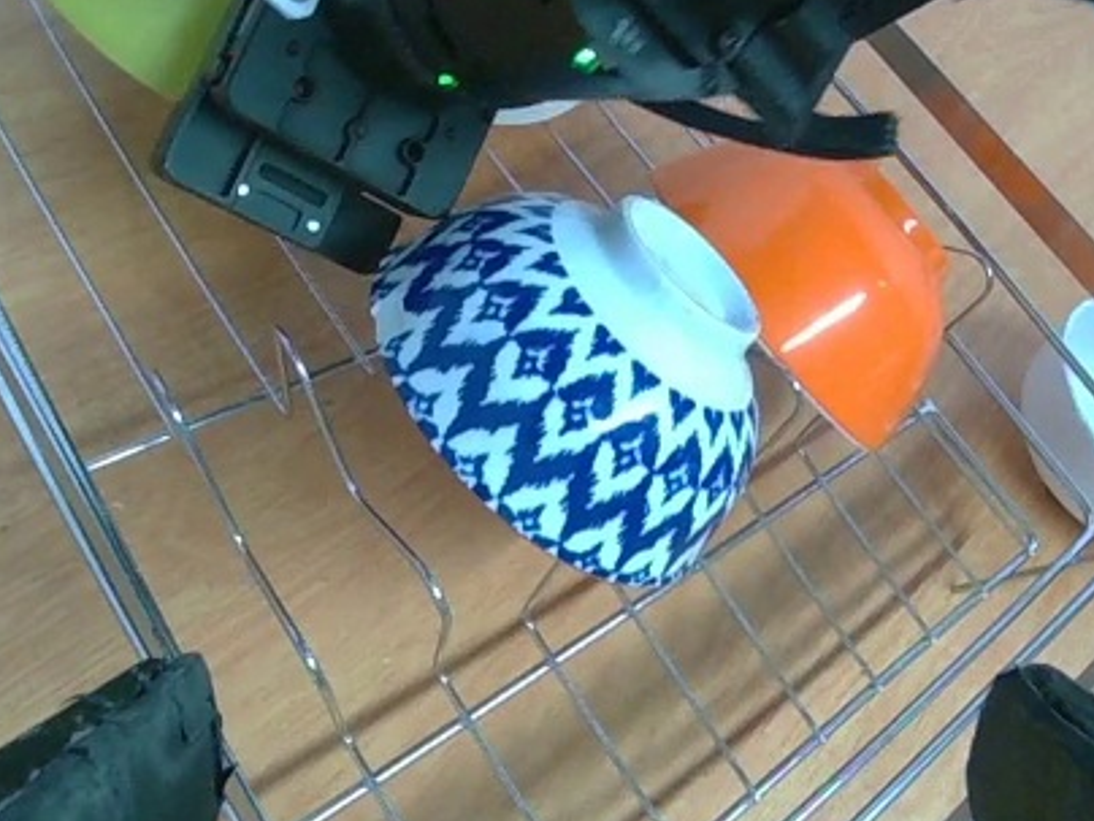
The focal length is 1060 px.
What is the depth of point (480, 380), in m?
0.233
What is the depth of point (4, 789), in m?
0.067
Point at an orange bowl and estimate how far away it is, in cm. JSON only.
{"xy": [840, 261], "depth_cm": 30.7}
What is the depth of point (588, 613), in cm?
33.6
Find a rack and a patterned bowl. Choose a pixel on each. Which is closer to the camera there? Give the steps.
Rack: at (664, 749), depth ~ 32.2 cm
Patterned bowl: at (561, 340), depth ~ 23.6 cm
Depths: 23.6 < 32.2
Closer to the camera: patterned bowl
